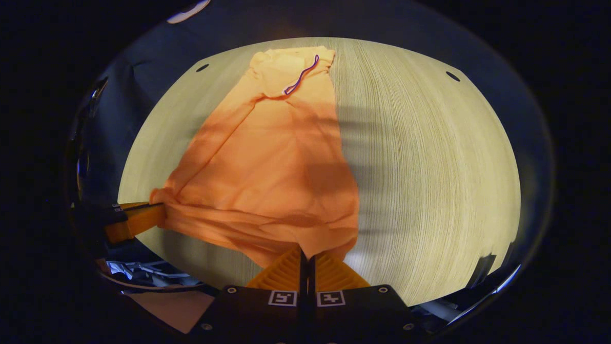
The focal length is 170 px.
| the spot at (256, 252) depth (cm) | 15 |
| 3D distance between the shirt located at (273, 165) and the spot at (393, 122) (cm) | 18 |
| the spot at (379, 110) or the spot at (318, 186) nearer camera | spot at (318, 186) |
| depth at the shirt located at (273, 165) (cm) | 19 |
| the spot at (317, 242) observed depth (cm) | 14 |
